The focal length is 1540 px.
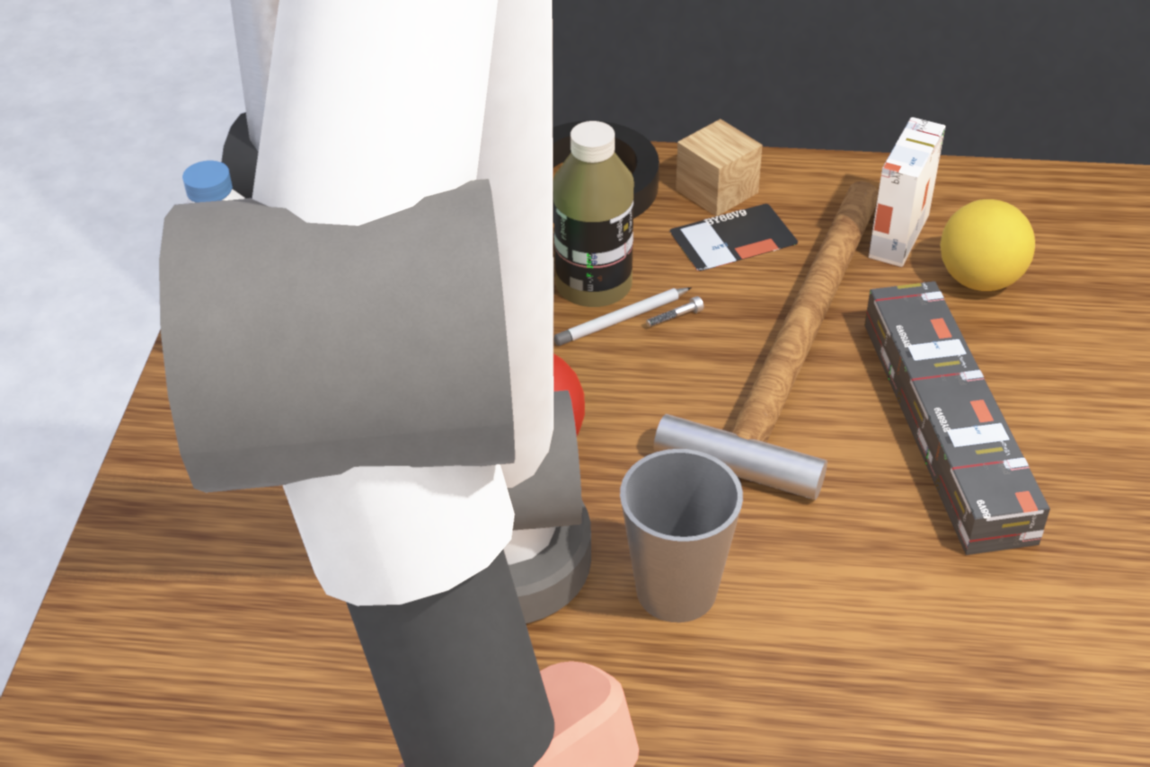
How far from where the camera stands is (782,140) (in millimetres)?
1634

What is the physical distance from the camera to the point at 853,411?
1.054 meters

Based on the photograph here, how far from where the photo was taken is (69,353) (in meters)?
2.413

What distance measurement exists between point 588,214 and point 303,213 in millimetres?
679

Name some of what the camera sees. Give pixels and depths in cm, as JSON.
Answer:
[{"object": "pen", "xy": [618, 315], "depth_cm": 111.5}, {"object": "hammer", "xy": [782, 370], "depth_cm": 104.8}]

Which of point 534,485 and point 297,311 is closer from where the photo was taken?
point 297,311

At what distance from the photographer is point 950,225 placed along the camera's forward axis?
3.665ft

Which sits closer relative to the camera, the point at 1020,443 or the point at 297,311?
the point at 297,311

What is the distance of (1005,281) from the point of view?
110.9 centimetres

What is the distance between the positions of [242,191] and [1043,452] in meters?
0.575

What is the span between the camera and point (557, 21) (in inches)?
61.45

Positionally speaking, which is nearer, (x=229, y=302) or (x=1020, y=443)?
(x=229, y=302)

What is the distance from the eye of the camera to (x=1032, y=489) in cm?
95.3

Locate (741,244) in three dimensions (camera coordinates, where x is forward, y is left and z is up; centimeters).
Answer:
(118.1, -12.8, 10.6)

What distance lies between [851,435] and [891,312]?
0.097m

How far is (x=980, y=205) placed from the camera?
1109 millimetres

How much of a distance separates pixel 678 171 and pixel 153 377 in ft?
1.420

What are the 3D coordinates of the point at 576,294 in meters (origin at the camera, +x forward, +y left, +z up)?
(1.129, -0.001, 0.065)
